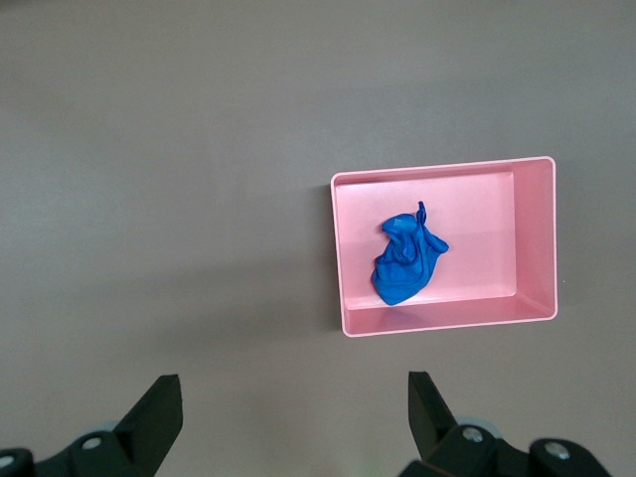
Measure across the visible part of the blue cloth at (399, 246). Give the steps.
True span ≈ 12.4 cm
Edge pixels: (385, 222), (423, 286)
Apparent span = √((423 - 385)² + (286 - 222)²) = 74 px
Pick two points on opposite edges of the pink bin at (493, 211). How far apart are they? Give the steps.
True span ≈ 33.0 cm
Edge pixels: (337, 255), (554, 238)
Apparent span = √((554 - 337)² + (255 - 238)²) = 218 px
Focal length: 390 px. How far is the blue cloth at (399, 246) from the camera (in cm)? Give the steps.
Depth = focal length · true span / apparent span = 390 · 12.4 / 74 = 65.4 cm
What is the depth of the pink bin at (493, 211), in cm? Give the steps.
Depth = focal length · true span / apparent span = 390 · 33.0 / 218 = 59.0 cm
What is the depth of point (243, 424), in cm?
69.0
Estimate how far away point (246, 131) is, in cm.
62.4
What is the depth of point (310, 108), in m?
0.620
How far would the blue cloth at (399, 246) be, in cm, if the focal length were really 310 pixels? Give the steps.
Depth = focal length · true span / apparent span = 310 · 12.4 / 74 = 51.9 cm
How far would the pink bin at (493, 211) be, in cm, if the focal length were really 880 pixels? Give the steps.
Depth = focal length · true span / apparent span = 880 · 33.0 / 218 = 133.2 cm
